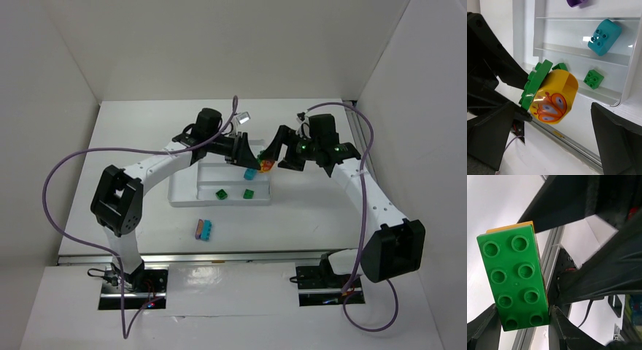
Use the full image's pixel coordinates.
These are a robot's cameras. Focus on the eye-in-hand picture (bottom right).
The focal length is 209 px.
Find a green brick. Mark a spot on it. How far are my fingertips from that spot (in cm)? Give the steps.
Where the fingertips would meet: pixel (522, 310), depth ≈ 14.9 cm
Green brick: pixel (515, 282), depth ≈ 12.3 cm
Ahead = object depth − fingertip depth = 12.3 − 14.9 = -2.6 cm
Right of the fingertips ≈ -0.3 cm
Down from the fingertips ≈ -1.9 cm
Distance = √(ahead² + right² + down²) = √((-2.6)² + (-0.3)² + (-1.9)²) = 3.2 cm
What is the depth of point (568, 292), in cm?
11.5
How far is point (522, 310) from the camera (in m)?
0.129
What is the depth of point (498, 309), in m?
0.128
